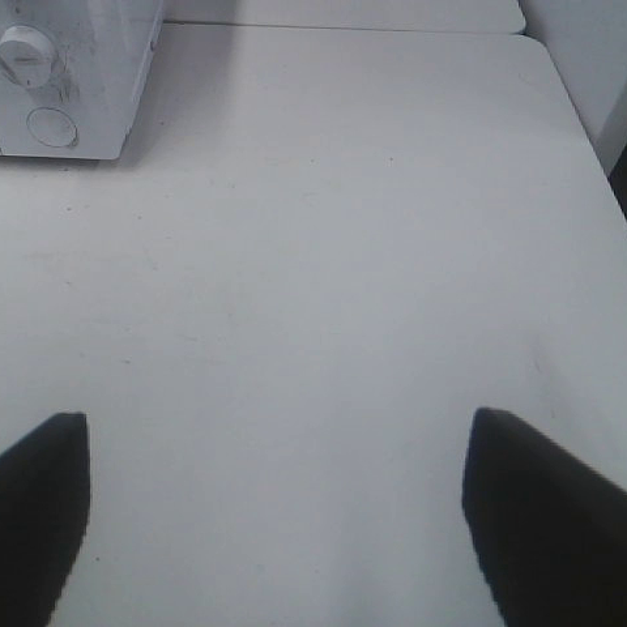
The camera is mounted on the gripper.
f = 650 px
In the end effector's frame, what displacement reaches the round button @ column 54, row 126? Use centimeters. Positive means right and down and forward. -15.9, -1.0, +40.4
